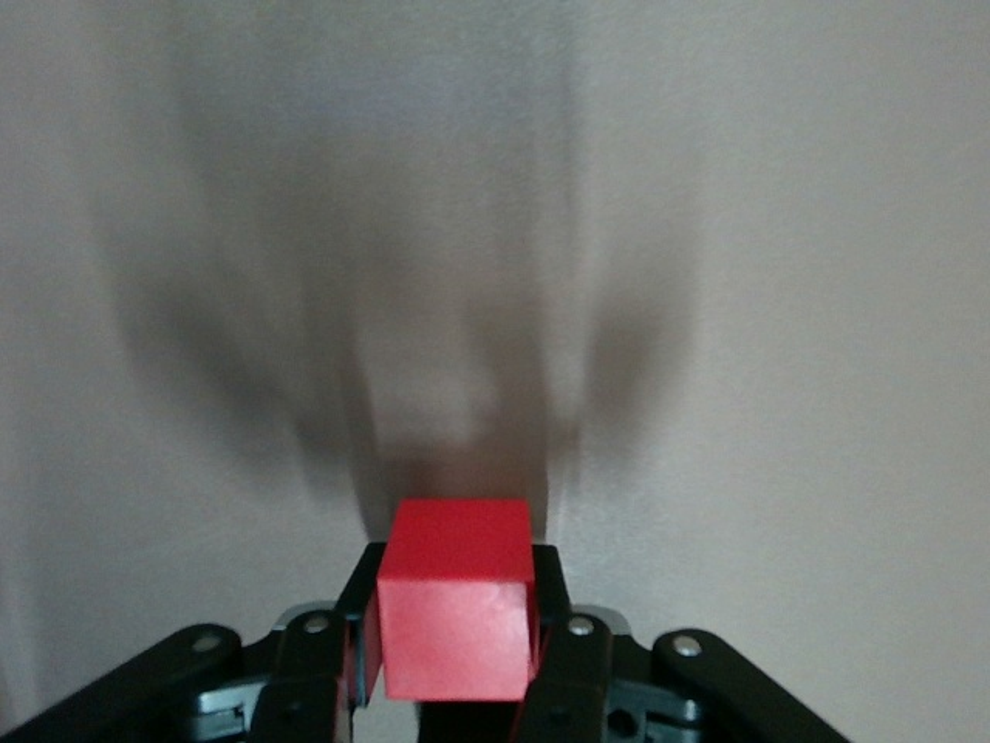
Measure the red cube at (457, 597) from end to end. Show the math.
Real size ≈ 4.9 cm
Opposite edges: (457, 499), (457, 701)
Apparent size = 701 - 499 = 202 px
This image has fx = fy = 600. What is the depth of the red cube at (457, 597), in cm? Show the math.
Distance = focal length * real size / apparent size = 600 * 4.9 / 202 = 14.6 cm
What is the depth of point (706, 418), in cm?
15.2
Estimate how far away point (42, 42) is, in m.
0.13
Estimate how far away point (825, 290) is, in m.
0.14
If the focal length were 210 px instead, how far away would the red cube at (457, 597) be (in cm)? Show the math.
Distance = focal length * real size / apparent size = 210 * 4.9 / 202 = 5.1 cm
